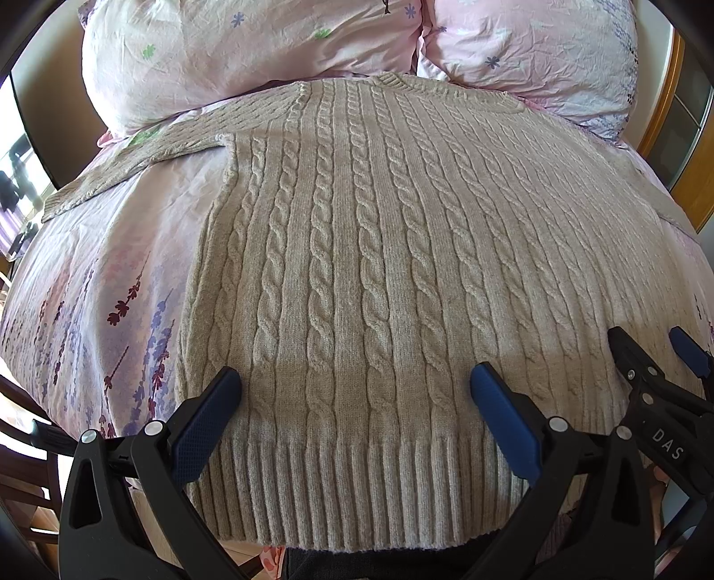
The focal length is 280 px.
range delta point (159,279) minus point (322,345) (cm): 2
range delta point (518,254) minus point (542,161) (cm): -6
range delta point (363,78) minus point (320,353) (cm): 18
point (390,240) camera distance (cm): 14
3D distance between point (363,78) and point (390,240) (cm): 30
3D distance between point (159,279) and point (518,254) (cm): 21
